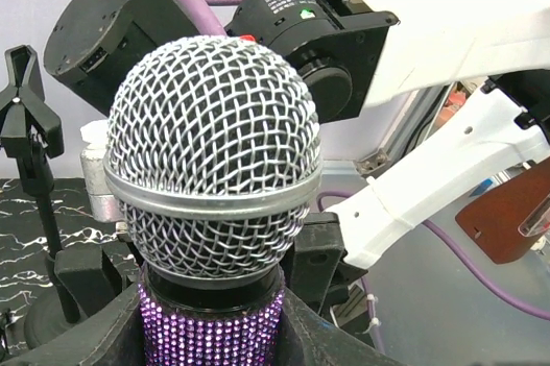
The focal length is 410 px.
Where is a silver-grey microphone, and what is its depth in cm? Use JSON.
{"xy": [213, 163], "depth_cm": 7.5}
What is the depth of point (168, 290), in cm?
10.1
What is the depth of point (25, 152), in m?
0.245
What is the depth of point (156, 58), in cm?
8.1
